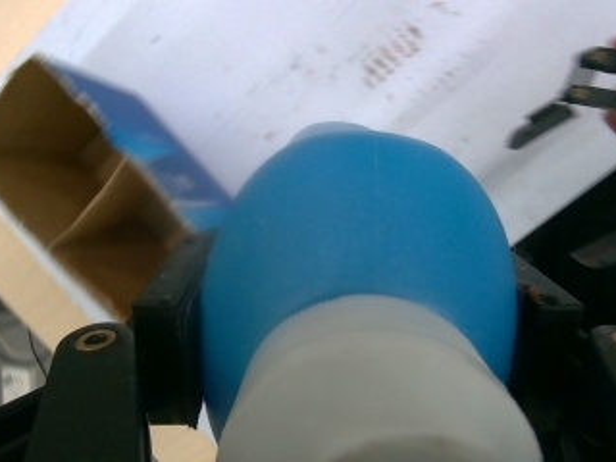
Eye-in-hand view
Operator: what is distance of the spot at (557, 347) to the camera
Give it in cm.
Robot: 7.8 cm
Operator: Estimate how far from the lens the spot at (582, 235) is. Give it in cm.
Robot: 54.7 cm
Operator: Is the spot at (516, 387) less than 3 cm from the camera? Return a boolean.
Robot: False
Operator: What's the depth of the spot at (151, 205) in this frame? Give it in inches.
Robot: 18.3 in
